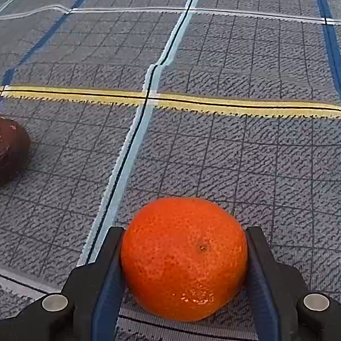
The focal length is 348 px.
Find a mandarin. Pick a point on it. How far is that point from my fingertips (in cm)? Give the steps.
Where the fingertips would meet: pixel (185, 241), depth ~ 12.9 cm
Mandarin: pixel (184, 258), depth ~ 9.7 cm
Forward = object depth - fingertip depth = 9.7 - 12.9 = -3.2 cm
Right of the fingertips ~ -0.1 cm
Down from the fingertips ~ -0.4 cm
Distance = sqrt(forward**2 + right**2 + down**2) = sqrt((-3.2)**2 + (-0.1)**2 + (-0.4)**2) = 3.2 cm
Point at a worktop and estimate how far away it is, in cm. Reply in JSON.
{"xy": [294, 102], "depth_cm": 17.5}
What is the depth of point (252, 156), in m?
0.156
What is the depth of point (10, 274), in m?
0.126
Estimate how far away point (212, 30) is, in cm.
22.8
